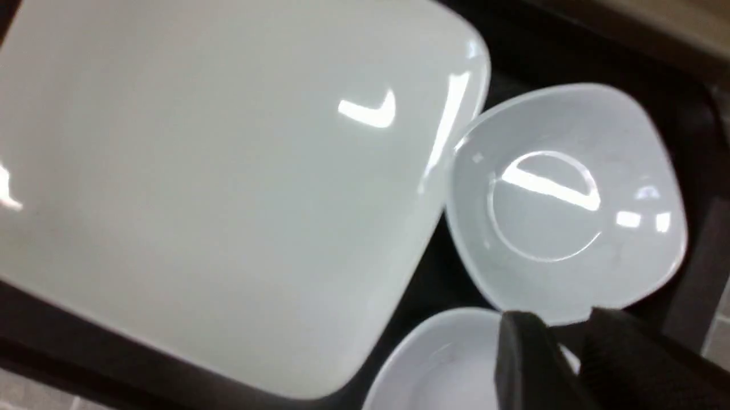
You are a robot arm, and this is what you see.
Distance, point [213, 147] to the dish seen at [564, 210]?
20.3 centimeters
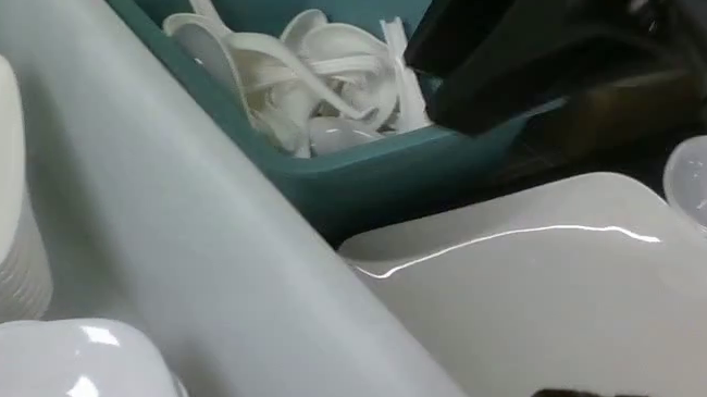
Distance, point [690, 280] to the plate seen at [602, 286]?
5.6 centimeters
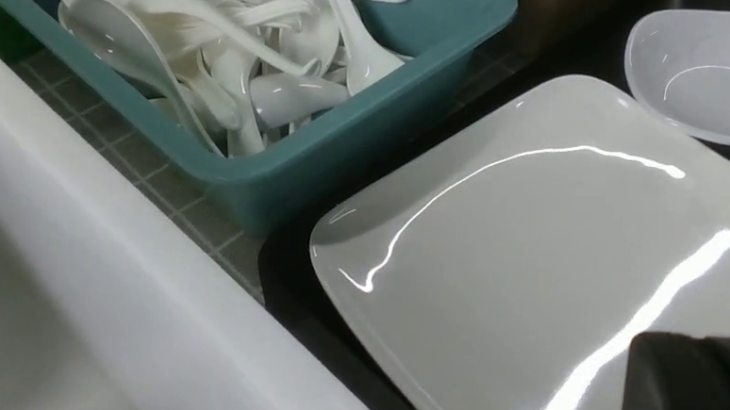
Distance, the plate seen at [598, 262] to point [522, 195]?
6.1 centimeters
